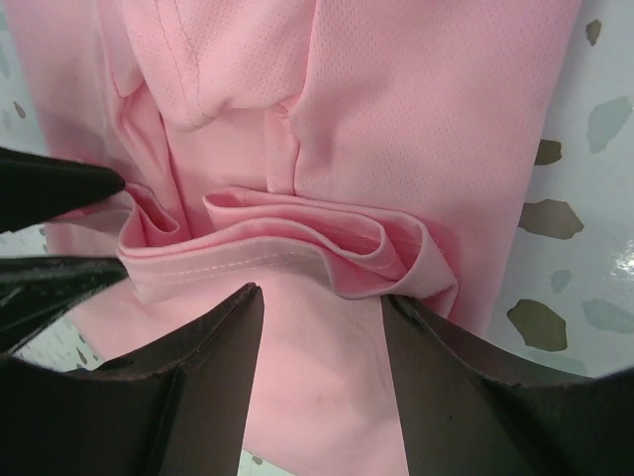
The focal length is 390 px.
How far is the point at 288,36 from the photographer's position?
10.9cm

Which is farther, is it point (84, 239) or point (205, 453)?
point (84, 239)

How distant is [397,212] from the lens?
128 mm

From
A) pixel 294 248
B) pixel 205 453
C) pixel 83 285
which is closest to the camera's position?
pixel 205 453

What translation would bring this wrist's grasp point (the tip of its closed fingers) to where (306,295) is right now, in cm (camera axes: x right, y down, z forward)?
(-0.6, 0.3, 1.4)

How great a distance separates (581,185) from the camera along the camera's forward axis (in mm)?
106

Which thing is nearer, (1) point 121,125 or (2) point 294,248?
(2) point 294,248

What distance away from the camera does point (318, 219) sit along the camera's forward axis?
140 millimetres

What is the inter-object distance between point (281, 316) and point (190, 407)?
0.343 ft

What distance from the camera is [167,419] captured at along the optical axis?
0.061 metres

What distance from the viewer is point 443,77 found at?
10.9 centimetres

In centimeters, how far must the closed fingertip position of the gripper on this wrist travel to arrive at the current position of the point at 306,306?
2.0

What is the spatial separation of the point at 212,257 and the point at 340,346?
65mm

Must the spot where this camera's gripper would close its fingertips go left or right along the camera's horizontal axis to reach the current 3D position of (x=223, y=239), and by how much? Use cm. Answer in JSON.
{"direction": "left", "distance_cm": 3.7}

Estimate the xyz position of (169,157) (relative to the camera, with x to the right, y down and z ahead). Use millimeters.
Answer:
(-72, -40, 180)

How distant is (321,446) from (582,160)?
6.56 inches

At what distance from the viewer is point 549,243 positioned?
0.117 metres

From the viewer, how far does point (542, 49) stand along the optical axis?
95 mm

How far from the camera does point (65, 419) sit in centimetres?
4.3

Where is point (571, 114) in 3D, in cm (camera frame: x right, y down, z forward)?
(6.5, -3.4, 10.1)

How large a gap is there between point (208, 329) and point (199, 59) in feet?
0.271

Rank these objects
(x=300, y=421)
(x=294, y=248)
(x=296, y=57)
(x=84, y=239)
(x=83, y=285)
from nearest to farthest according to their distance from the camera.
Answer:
(x=296, y=57), (x=294, y=248), (x=83, y=285), (x=300, y=421), (x=84, y=239)

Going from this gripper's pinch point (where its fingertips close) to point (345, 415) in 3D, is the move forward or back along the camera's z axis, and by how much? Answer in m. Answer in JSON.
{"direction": "forward", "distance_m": 0.028}

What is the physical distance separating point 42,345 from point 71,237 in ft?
0.822

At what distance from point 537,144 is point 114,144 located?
0.595ft

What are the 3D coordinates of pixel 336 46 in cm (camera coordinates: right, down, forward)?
(0.3, -5.6, 11.0)

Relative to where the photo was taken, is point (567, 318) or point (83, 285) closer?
point (567, 318)
